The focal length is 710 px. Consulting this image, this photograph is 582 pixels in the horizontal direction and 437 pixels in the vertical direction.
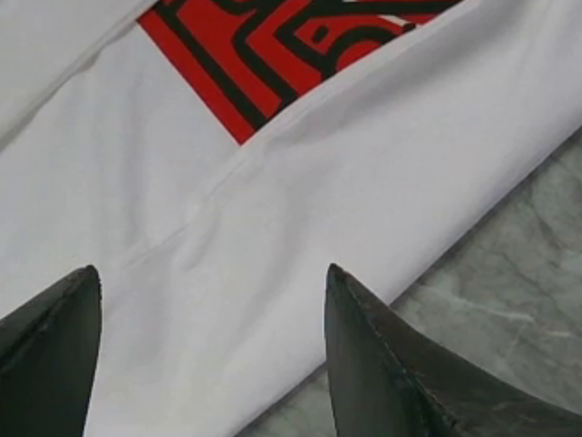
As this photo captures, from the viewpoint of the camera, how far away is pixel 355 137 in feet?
1.026

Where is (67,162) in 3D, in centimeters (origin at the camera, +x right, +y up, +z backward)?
(-11.5, 2.9, -35.3)

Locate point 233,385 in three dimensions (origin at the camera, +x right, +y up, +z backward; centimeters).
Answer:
(-2.5, -7.3, -30.9)

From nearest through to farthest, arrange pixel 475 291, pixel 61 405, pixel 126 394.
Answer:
pixel 61 405, pixel 475 291, pixel 126 394

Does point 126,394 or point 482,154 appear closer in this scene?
point 482,154

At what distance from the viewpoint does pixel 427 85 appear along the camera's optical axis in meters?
0.307

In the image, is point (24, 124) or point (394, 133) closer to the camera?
point (394, 133)

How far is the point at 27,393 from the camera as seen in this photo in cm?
9.7

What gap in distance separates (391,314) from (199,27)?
259 millimetres

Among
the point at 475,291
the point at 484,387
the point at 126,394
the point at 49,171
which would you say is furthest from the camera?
the point at 49,171

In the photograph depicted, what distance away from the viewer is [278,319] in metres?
0.310

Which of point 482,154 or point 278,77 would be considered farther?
point 278,77

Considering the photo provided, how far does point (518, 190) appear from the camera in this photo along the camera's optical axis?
29.9 centimetres

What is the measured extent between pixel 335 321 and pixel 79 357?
48 mm

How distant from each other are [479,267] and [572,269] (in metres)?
0.035

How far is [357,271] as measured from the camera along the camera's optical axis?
1.013 ft

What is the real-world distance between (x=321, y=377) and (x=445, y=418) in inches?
9.35

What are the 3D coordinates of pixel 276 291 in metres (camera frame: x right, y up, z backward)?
(-0.007, -0.032, -0.313)

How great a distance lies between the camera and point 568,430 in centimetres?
6.9

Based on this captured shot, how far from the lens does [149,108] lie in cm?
34.6

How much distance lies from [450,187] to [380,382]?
0.716 ft

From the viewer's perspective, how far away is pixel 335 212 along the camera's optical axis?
313mm

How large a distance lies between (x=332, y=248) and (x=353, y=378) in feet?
0.659
